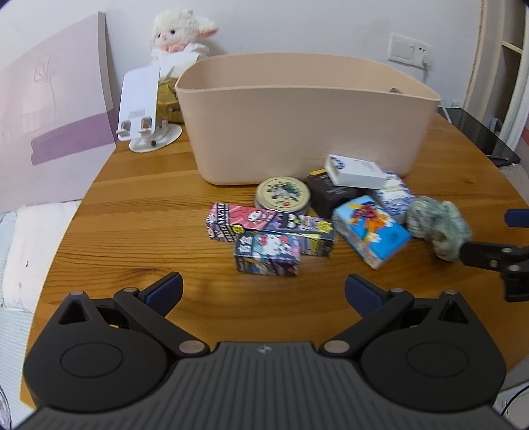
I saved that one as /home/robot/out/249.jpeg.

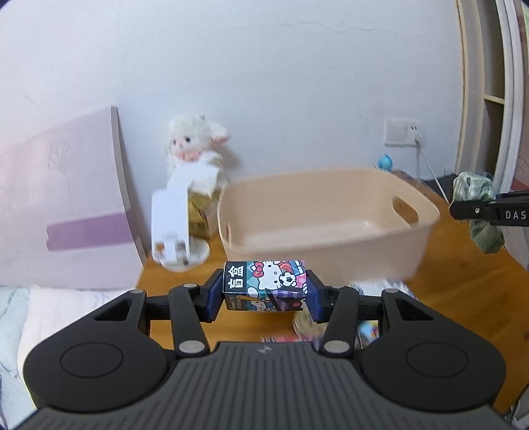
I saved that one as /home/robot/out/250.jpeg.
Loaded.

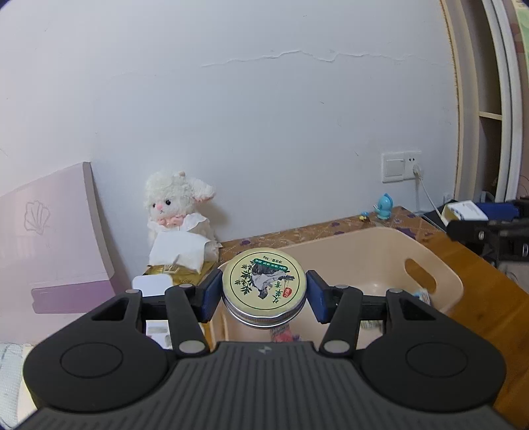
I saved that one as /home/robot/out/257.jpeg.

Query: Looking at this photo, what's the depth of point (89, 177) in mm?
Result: The picture puts point (89, 177) at a depth of 493 mm.
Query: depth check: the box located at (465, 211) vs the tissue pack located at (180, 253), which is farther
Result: Ranking the box located at (465, 211) and the tissue pack located at (180, 253) by depth, the farther comes out as the tissue pack.
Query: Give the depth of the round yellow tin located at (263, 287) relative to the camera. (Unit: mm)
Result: The camera sees the round yellow tin located at (263, 287) at a depth of 136 mm.
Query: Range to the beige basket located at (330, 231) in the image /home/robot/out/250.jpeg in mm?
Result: Measured from the camera, the beige basket located at (330, 231) in the image /home/robot/out/250.jpeg is 459 mm away.
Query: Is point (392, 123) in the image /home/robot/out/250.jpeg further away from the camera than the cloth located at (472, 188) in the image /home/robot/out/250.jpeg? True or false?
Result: true
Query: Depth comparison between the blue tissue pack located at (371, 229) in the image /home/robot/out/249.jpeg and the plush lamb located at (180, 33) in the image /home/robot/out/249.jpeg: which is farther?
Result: Of the blue tissue pack located at (371, 229) in the image /home/robot/out/249.jpeg and the plush lamb located at (180, 33) in the image /home/robot/out/249.jpeg, the camera is farther from the plush lamb.
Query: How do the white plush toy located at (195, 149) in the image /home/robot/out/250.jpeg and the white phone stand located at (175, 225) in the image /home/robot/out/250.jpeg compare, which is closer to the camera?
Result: Of the white plush toy located at (195, 149) in the image /home/robot/out/250.jpeg and the white phone stand located at (175, 225) in the image /home/robot/out/250.jpeg, the camera is closer to the white phone stand.
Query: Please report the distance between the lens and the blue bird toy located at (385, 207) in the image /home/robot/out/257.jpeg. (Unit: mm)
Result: The estimated depth of the blue bird toy located at (385, 207) in the image /home/robot/out/257.jpeg from the camera is 634 mm.
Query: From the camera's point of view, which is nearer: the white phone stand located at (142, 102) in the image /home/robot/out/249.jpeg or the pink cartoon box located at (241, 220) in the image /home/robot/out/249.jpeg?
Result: The nearer to the camera, of the white phone stand located at (142, 102) in the image /home/robot/out/249.jpeg and the pink cartoon box located at (241, 220) in the image /home/robot/out/249.jpeg, is the pink cartoon box.
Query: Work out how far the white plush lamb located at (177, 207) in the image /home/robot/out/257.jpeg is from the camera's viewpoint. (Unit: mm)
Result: The z-distance from the camera to the white plush lamb located at (177, 207) in the image /home/robot/out/257.jpeg is 481 mm.
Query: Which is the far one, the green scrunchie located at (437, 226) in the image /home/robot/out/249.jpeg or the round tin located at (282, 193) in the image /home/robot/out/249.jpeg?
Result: Ranking the green scrunchie located at (437, 226) in the image /home/robot/out/249.jpeg and the round tin located at (282, 193) in the image /home/robot/out/249.jpeg by depth, the farther comes out as the round tin.
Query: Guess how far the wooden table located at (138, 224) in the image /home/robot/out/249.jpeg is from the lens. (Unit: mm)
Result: The z-distance from the camera to the wooden table located at (138, 224) in the image /home/robot/out/249.jpeg is 242 mm.
